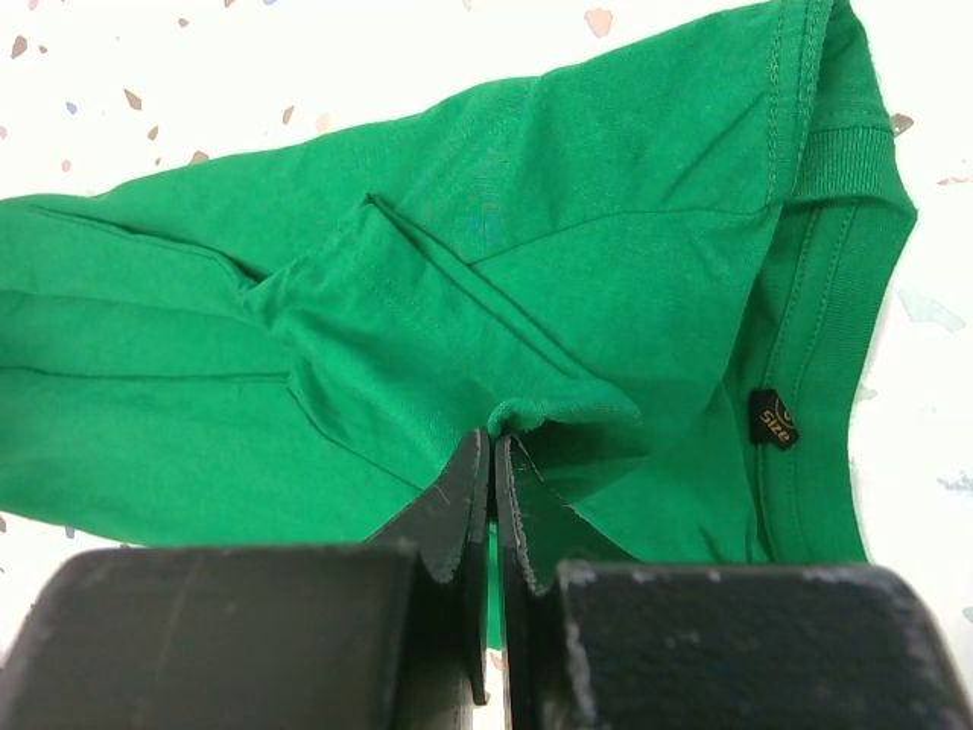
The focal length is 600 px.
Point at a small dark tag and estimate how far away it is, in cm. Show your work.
Pixel: (771, 426)
Edges: (774, 391), (774, 444)
Size in pixels = 444 - 391 = 53 px
Physical size ~ 1.7 cm
Depth = focal length * physical size / size in pixels = 600 * 1.7 / 53 = 19.2 cm
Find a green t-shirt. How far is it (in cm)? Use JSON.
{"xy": [575, 257], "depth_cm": 19.9}
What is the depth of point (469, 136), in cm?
20.5
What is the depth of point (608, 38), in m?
0.193
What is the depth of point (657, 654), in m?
0.030
